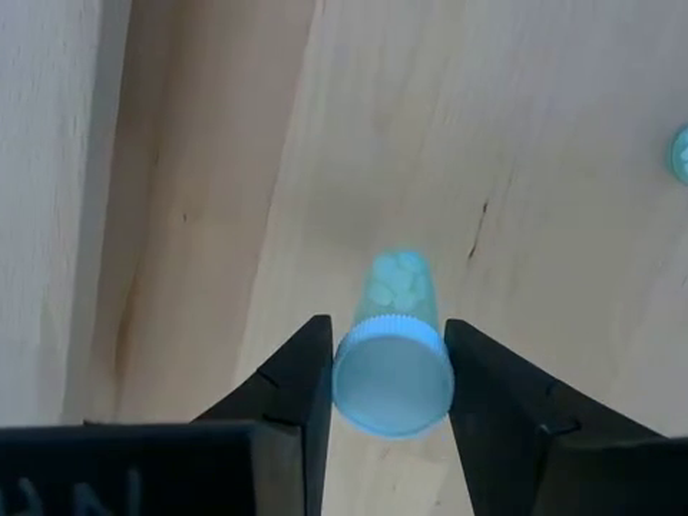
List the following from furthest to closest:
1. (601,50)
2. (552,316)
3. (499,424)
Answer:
(552,316) > (601,50) > (499,424)

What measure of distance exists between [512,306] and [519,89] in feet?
0.25

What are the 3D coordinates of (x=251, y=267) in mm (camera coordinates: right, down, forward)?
(-36, 4, 180)

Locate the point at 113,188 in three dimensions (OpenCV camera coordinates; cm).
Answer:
(-8.9, -2.7, 18.0)

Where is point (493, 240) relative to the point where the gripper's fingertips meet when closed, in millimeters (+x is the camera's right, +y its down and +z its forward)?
(41, -27, 56)

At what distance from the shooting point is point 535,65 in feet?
0.49

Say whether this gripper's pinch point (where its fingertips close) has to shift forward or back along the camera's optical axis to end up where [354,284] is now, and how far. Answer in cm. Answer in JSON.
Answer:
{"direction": "forward", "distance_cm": 6.7}

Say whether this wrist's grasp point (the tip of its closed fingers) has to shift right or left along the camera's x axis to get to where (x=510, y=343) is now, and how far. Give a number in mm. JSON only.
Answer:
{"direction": "right", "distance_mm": 51}

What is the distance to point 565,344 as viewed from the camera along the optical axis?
17.0 centimetres

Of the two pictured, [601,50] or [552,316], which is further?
[552,316]

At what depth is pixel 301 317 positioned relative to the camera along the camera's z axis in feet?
0.60

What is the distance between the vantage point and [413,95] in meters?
0.16

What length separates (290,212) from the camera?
17.3 centimetres

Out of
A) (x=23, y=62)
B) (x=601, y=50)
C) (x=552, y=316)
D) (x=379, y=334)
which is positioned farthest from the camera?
(x=552, y=316)

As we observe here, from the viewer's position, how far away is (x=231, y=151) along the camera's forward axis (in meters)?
0.17

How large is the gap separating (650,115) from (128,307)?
0.671 ft

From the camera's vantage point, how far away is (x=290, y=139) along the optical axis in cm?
16.6

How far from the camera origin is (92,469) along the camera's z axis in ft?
0.12

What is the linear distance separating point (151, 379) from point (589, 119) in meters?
0.20

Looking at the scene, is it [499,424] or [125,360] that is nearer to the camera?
[499,424]

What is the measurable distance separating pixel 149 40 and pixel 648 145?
0.17 meters

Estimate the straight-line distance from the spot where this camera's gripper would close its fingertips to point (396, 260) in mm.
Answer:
49

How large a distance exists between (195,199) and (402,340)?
115mm

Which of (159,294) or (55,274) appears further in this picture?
(159,294)

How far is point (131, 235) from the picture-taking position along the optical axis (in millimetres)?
183

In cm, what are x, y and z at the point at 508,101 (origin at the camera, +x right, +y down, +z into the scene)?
(5.5, -5.2, 15.3)

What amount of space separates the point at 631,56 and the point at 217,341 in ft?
0.59
